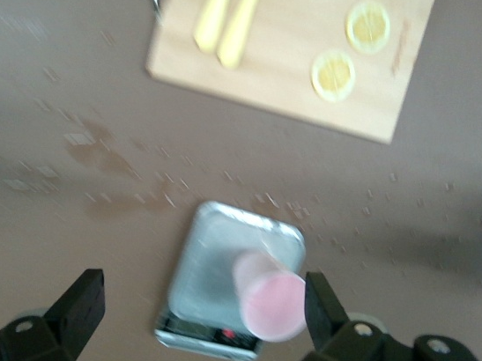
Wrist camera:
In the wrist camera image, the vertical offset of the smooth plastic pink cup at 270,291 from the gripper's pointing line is 85 millimeters down.
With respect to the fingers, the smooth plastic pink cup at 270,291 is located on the right.
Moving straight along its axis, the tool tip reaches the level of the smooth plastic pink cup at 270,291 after 173 millimeters.
